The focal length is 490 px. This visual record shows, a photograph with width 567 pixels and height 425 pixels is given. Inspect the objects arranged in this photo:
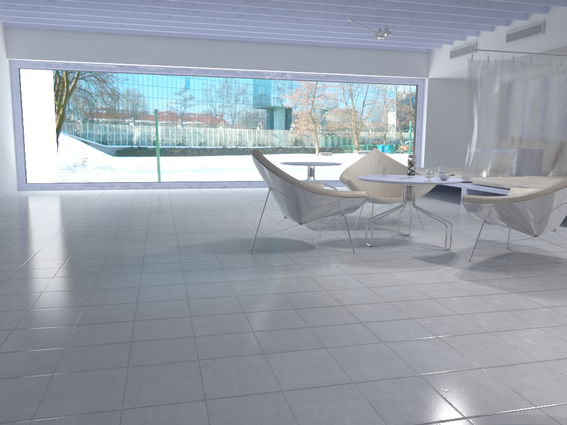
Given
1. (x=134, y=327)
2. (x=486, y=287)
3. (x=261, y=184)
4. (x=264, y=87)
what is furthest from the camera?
(x=264, y=87)

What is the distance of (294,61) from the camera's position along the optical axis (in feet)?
27.5

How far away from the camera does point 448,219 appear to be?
527cm

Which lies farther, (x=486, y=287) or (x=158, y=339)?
(x=486, y=287)

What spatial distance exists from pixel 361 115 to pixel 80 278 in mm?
8673

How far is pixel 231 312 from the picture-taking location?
2340 mm

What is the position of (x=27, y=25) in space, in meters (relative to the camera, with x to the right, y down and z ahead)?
(-3.81, -2.78, 7.31)

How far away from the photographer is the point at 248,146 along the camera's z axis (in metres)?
10.2

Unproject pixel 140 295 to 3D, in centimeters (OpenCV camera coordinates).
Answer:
(-76, 44, 259)

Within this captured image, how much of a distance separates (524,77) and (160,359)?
612cm

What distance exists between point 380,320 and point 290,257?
1290 millimetres

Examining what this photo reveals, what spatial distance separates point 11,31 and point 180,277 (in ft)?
20.8

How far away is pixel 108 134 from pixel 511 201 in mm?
8150

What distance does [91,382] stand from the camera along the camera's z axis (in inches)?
65.3

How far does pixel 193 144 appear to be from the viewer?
32.5 feet

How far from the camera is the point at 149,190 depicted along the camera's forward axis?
8013mm

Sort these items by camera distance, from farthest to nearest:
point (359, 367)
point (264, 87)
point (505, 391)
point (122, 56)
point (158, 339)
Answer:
point (264, 87)
point (122, 56)
point (158, 339)
point (359, 367)
point (505, 391)

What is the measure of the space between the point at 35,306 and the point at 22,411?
1026 millimetres

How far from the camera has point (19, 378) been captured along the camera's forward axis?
1.68 metres

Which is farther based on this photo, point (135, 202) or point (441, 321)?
point (135, 202)

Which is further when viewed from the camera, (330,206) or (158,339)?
(330,206)

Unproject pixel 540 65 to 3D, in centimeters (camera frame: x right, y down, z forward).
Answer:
(334, -191, 637)

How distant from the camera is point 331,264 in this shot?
10.8ft
